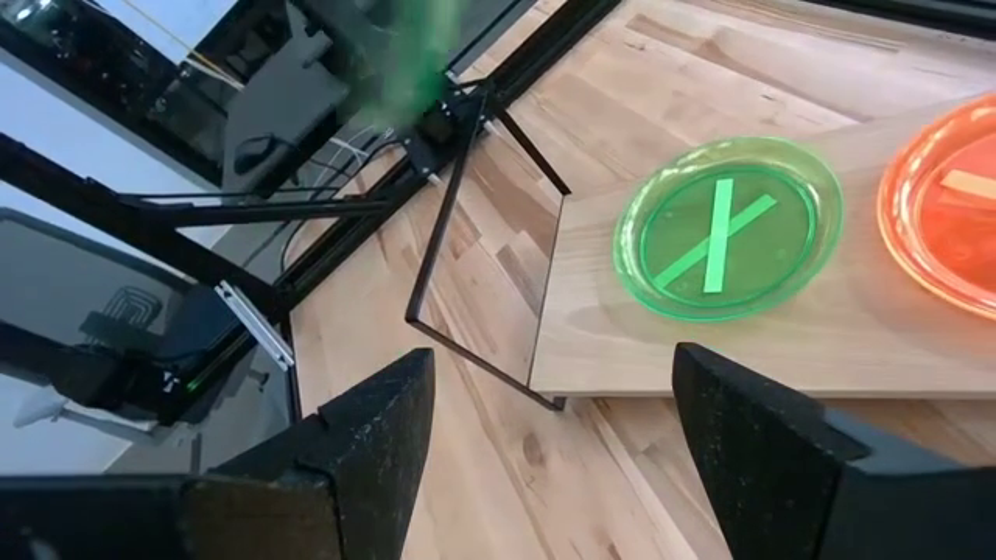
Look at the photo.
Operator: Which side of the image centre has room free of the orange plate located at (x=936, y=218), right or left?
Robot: left
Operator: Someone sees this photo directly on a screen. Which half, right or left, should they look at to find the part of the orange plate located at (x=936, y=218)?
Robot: right
